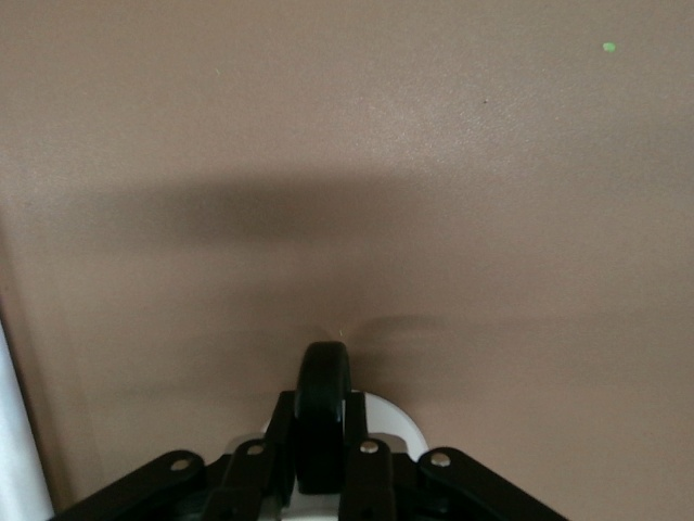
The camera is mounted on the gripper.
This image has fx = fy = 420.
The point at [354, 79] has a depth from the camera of 17.6 cm.
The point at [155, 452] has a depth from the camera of 21.8 cm.
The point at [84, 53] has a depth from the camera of 17.8 cm.
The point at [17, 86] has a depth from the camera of 18.2 cm.
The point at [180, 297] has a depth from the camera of 20.0 cm.
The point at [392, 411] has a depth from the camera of 18.9 cm.
